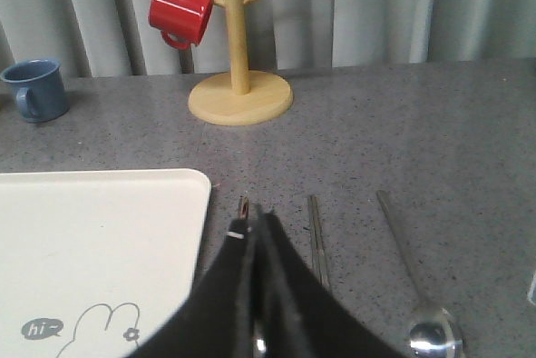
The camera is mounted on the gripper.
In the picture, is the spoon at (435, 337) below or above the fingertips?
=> In the picture, the spoon at (435, 337) is below the fingertips.
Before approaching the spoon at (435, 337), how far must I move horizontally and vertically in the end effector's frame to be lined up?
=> The sideways and vertical offset from the gripper's axis to the spoon at (435, 337) is 12.6 centimeters to the right and 17.3 centimeters down.
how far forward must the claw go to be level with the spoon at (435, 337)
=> About 14.5 centimeters along the axis.
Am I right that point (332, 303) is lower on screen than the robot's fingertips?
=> Yes.
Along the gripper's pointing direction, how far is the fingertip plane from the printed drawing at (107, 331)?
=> It's 16.5 centimeters.
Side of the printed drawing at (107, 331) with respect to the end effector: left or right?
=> Pretty sure it's left.
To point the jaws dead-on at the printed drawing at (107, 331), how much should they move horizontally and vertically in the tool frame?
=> Move the gripper 11.0 centimeters to the left and 18.9 centimeters down.
